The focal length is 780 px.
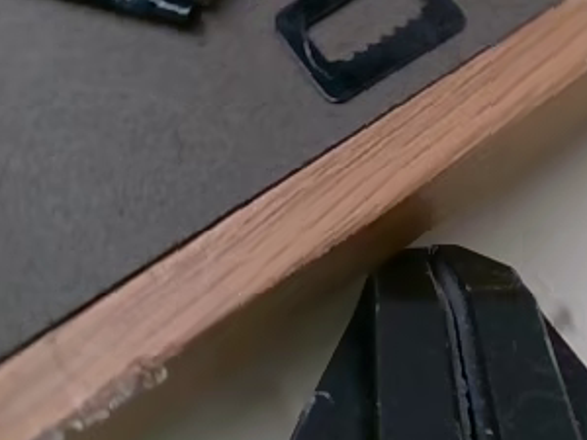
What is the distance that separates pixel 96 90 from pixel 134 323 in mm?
31

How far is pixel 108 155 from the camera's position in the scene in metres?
0.09

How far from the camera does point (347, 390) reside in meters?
0.07

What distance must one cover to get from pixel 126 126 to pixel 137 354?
28 millimetres

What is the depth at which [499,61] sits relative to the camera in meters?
0.09

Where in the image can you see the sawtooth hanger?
[366, 22]

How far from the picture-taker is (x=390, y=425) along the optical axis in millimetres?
63

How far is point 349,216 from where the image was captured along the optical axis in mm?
83

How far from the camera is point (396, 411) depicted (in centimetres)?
6.4

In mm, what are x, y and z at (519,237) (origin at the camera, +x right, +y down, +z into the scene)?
(32, 2, 108)

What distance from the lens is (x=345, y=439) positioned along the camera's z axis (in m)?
0.06

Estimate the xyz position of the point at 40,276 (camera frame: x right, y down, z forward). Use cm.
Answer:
(-2.7, 0.6, 8.6)

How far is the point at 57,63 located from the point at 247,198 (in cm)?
3.2

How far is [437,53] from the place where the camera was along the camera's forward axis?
9.1cm

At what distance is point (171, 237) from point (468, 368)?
0.04 meters
